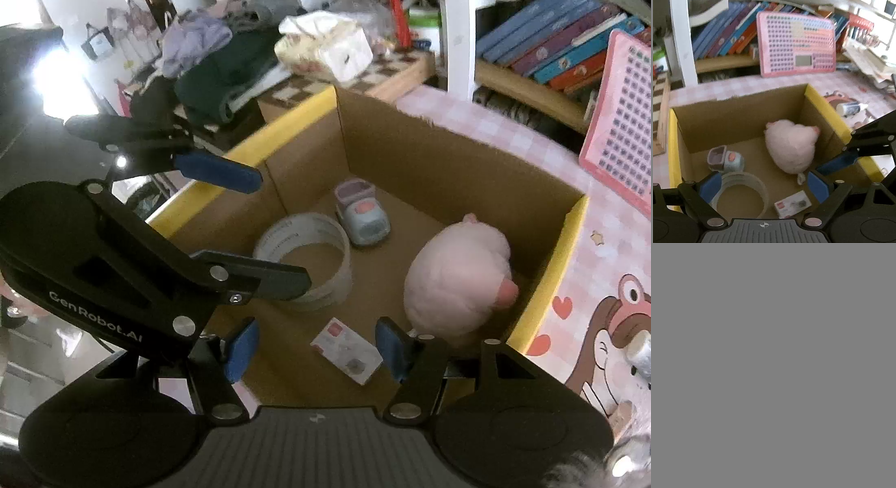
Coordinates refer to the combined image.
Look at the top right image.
1. How far away does the small grey-blue toy car at column 725, row 158 sit from the point where this was shot?
A) 14.2 inches
B) 4.7 inches
C) 9.8 inches
D) 6.8 inches
C)
2. Check whether the cardboard box at column 740, row 122 lies at a greater depth than the pink keypad toy at column 797, row 43.
A) Yes
B) No
B)
3. camera to the small white bottle at column 850, row 108 distance pls
A) 29.7 inches
B) 16.5 inches
B)
4. Who's closer to the camera, the pink plush toy at column 791, row 146 or the spot at pixel column 793, row 60?
A) the spot at pixel column 793, row 60
B) the pink plush toy at column 791, row 146
B)
5. Which is closest to the camera between the small white card box at column 793, row 204 and the spot at pixel column 686, row 59?
A) the small white card box at column 793, row 204
B) the spot at pixel column 686, row 59
A)
6. Camera-to-spot at pixel column 737, row 171 range?
A) 16.6 inches
B) 9.6 inches
B)
7. Which sits closer to the camera, the spot at pixel column 673, row 109 or the spot at pixel column 784, row 119, in this frame?
A) the spot at pixel column 784, row 119
B) the spot at pixel column 673, row 109
B)
8. Tell me the distance from the viewpoint to the spot at pixel column 680, row 38.
A) 3.2 inches
B) 1.6 inches
C) 13.5 inches
D) 6.6 inches
C)
